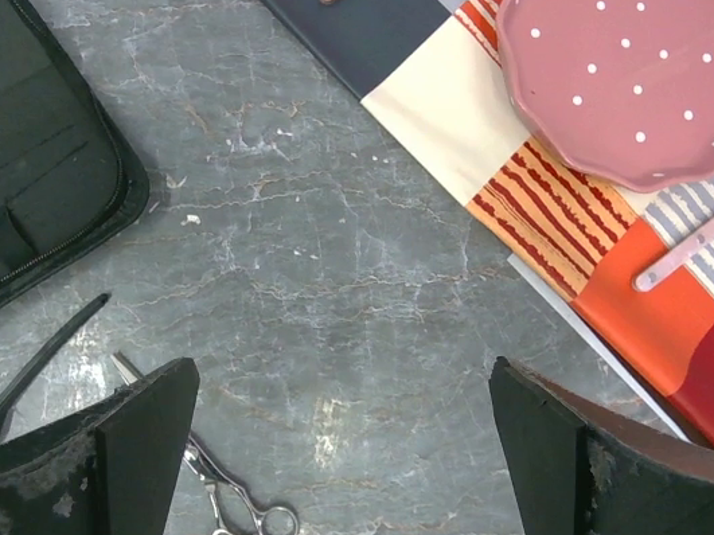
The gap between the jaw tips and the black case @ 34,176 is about 9 in.
